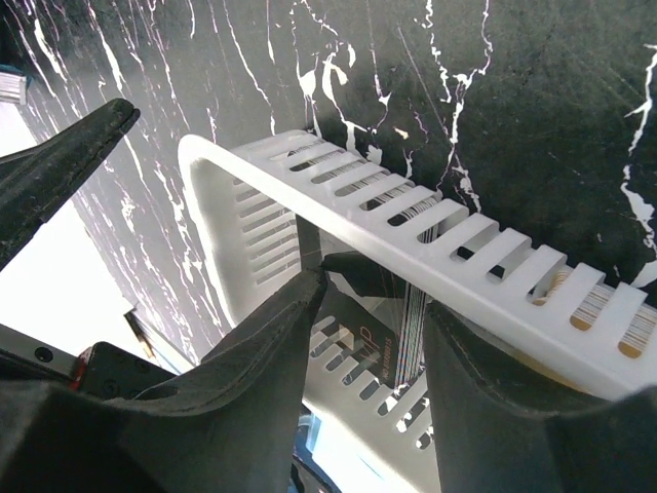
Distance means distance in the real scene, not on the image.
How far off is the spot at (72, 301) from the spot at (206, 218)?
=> I'd say 61.3cm.
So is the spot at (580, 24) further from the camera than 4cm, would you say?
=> yes
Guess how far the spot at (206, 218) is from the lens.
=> The camera is 16.1cm from the spot at (206, 218).
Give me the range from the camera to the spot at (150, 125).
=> 27.4cm or so.
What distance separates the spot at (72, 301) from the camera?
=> Its depth is about 67.3cm.
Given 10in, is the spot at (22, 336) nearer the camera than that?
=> yes
